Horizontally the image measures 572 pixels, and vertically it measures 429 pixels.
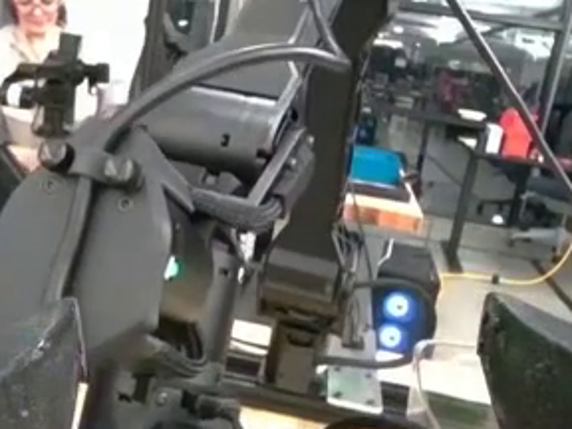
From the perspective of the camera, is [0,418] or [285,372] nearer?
[0,418]

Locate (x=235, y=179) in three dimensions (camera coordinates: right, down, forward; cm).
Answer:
(-2.1, -1.4, 26.6)

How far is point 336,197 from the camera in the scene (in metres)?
0.532

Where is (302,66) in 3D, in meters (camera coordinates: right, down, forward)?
(0.007, -0.069, 0.305)

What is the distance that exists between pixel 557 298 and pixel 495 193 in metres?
0.940

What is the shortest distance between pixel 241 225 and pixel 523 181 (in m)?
4.464

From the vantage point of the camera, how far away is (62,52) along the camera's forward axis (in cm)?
175.7

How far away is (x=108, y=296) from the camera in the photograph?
0.628ft

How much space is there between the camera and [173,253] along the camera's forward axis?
0.213 meters

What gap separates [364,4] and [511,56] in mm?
4040

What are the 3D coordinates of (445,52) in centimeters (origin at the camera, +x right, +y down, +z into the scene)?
(100.8, -102.9, 419.5)

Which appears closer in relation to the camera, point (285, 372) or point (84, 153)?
point (84, 153)

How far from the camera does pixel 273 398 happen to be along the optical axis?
0.580 m

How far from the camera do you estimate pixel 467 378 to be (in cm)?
66.5

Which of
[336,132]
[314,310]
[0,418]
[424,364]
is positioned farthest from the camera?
[424,364]

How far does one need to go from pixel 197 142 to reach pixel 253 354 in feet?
1.355

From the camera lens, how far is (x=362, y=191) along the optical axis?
1740mm

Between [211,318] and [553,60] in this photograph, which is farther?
[553,60]

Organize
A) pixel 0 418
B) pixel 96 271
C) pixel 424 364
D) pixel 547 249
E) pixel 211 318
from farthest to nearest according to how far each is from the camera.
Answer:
pixel 547 249 > pixel 424 364 > pixel 211 318 > pixel 96 271 > pixel 0 418

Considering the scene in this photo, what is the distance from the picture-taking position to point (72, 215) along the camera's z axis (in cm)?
19.7

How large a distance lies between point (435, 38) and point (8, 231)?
14.016 ft

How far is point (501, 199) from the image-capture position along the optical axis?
4452 mm

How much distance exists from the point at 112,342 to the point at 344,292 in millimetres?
388
